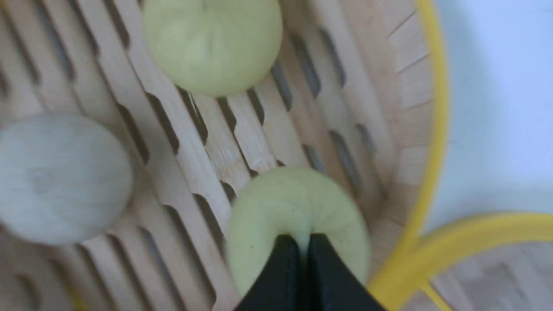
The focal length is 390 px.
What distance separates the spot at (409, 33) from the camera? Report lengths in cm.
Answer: 16.5cm.
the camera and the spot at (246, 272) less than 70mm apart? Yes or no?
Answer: No.
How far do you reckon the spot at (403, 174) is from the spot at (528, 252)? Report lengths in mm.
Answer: 89mm.
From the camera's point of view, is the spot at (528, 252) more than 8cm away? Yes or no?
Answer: Yes.
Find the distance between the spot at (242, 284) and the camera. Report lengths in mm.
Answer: 124mm.
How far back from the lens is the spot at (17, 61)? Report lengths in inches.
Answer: 6.5in.
